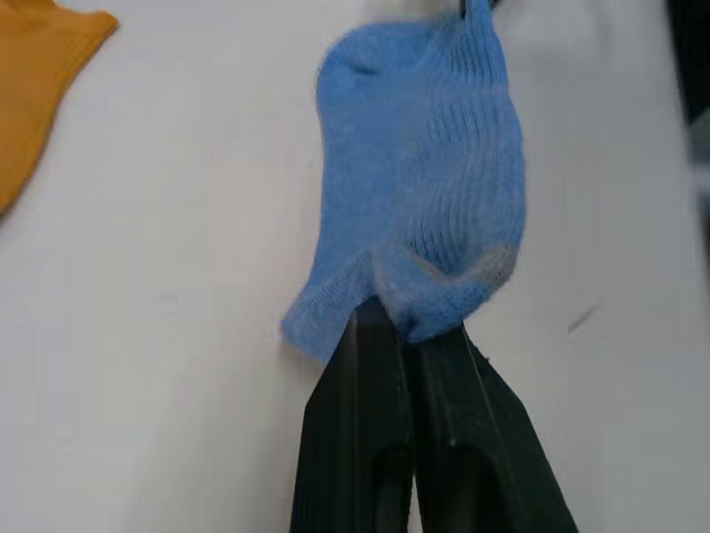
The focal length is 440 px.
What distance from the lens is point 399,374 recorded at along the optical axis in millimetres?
65

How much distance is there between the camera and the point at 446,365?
0.218ft

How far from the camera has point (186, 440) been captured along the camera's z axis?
131 mm

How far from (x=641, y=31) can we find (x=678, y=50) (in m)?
0.023

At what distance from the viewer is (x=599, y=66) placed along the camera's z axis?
8.63 inches

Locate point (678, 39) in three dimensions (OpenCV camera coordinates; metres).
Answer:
(0.169, -0.118, 0.226)

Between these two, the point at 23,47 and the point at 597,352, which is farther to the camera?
the point at 23,47

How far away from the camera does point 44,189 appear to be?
0.192m

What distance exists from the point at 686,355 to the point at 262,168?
0.168m

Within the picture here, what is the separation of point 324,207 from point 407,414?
0.383 ft

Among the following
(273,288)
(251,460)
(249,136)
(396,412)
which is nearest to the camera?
(396,412)

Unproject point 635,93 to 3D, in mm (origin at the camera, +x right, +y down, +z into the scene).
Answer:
(135, -82, 207)

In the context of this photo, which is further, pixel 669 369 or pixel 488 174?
pixel 669 369

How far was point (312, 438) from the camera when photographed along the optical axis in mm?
62

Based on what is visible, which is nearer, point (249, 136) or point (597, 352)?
point (597, 352)

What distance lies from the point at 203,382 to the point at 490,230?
101 mm

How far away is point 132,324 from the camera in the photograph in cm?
15.2

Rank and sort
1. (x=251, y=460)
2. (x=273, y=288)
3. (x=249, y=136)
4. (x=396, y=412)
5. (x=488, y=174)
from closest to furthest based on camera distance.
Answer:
(x=396, y=412) < (x=488, y=174) < (x=251, y=460) < (x=273, y=288) < (x=249, y=136)

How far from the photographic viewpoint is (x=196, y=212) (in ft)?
0.586

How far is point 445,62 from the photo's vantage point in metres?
0.157

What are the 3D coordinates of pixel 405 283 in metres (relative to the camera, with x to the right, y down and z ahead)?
(0.009, 0.003, 0.076)

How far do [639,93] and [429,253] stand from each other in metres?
0.186

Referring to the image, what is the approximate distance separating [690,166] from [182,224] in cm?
21.1
